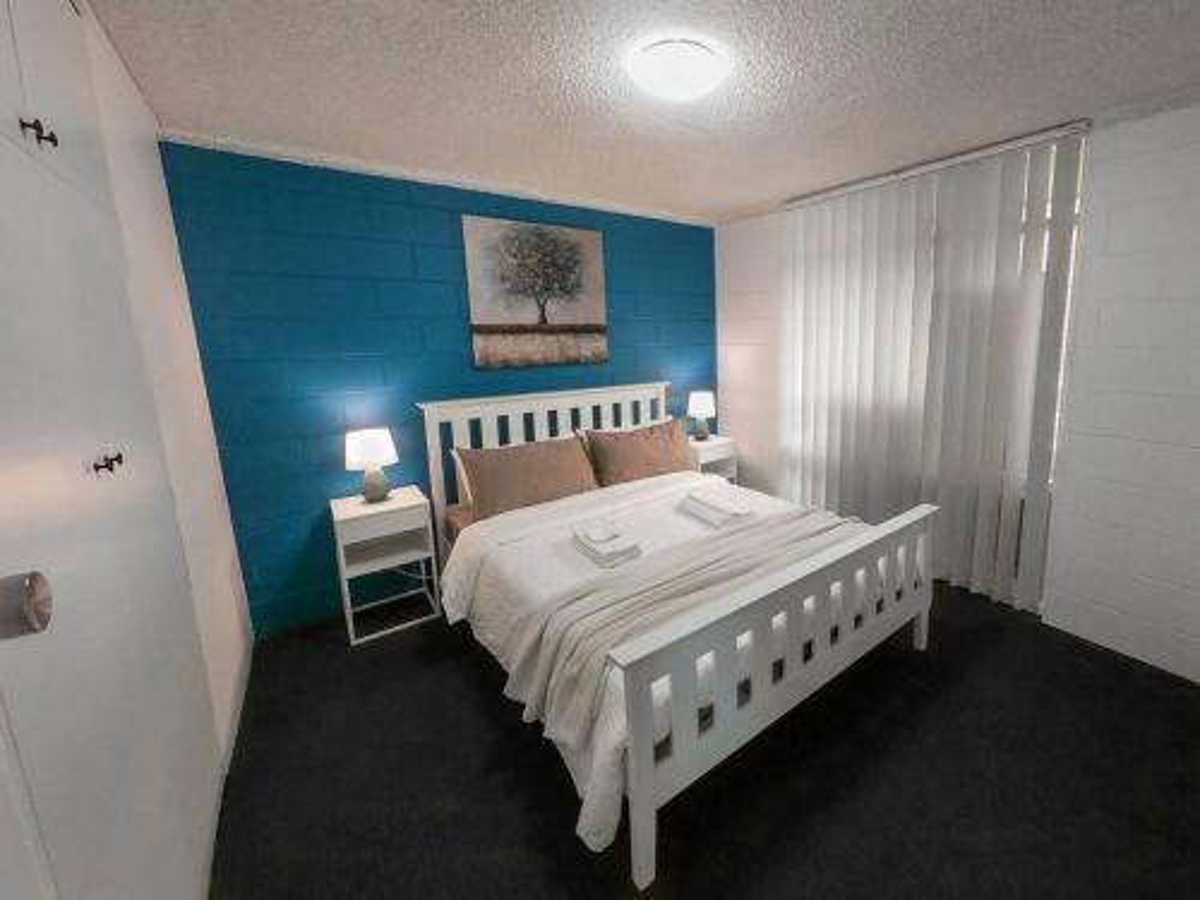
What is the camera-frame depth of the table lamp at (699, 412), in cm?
388.5
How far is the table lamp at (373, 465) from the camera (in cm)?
256.2
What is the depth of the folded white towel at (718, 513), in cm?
246.5
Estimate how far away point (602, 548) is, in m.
2.075
